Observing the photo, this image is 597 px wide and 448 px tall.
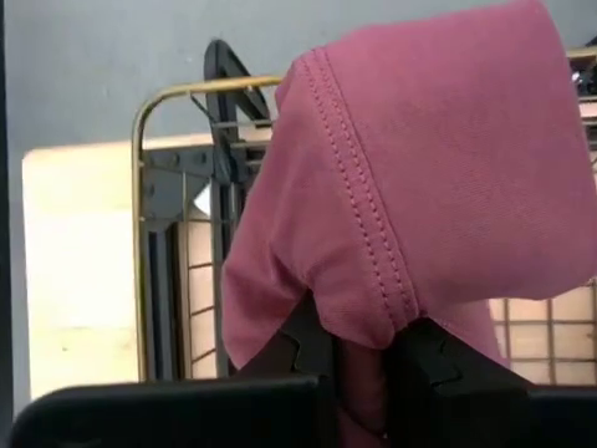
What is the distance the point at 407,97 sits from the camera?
3.19 inches

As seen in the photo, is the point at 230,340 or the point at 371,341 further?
the point at 230,340

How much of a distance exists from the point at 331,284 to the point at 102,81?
132.0 cm

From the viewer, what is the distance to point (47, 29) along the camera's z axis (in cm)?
123.4

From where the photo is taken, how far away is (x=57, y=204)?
323 mm

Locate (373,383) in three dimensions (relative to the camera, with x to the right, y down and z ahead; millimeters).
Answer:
(15, 32, 80)

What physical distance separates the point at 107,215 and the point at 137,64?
39.93 inches

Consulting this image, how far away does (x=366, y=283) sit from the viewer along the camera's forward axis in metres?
0.075

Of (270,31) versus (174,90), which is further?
(270,31)

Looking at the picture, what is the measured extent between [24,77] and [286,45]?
0.813 metres

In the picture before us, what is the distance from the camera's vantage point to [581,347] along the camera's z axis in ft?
0.848

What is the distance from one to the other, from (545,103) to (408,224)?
0.038 metres

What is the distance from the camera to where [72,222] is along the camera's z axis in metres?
0.320

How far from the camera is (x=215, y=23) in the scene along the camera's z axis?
1.118 meters

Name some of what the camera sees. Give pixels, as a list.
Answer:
- wire basket [173,249]

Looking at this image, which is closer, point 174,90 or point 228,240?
point 174,90

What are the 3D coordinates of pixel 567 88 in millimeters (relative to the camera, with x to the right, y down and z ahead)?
(56, -28, 80)

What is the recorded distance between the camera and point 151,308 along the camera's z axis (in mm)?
287
